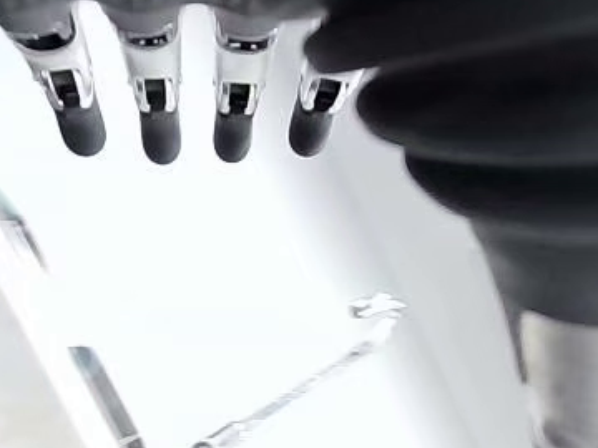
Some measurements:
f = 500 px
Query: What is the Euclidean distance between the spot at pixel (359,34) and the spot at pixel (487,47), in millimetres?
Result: 31 mm
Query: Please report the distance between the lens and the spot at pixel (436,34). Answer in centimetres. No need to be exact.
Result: 9 cm
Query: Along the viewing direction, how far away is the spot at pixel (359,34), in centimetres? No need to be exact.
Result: 11 cm
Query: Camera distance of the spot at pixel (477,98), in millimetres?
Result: 103 mm
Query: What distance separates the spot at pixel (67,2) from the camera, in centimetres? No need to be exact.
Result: 15 cm
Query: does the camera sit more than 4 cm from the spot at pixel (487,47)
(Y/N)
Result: Y
